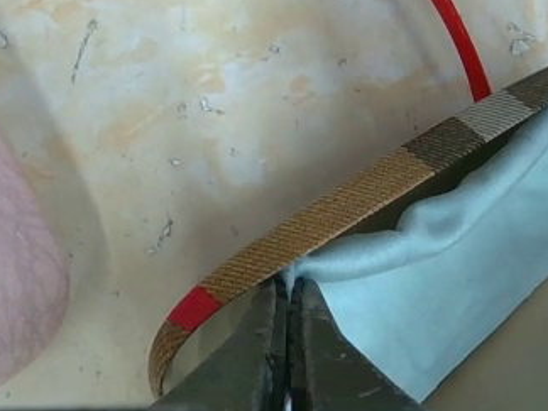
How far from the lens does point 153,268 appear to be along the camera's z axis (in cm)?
18.4

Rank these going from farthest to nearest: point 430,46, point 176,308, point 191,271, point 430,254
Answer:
1. point 430,46
2. point 191,271
3. point 430,254
4. point 176,308

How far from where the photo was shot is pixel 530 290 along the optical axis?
0.612 feet

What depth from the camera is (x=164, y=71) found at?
0.19 meters

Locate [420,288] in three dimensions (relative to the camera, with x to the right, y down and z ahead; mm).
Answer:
(37, 21, 168)

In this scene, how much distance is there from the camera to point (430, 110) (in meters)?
0.21

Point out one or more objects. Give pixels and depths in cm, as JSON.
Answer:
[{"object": "light blue cloth", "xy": [482, 246], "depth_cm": 17.4}]

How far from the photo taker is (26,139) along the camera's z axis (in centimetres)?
17.8

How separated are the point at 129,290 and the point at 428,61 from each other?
4.72 inches

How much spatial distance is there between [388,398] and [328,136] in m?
0.13

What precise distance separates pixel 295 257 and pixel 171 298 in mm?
56

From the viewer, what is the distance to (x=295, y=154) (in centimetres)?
19.9

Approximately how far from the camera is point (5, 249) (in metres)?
0.14

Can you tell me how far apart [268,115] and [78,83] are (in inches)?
2.15

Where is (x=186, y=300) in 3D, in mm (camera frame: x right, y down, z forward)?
(-18, 20, 138)

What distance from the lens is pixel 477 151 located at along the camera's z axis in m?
0.17

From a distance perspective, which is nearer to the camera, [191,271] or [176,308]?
[176,308]

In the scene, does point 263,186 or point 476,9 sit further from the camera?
point 476,9
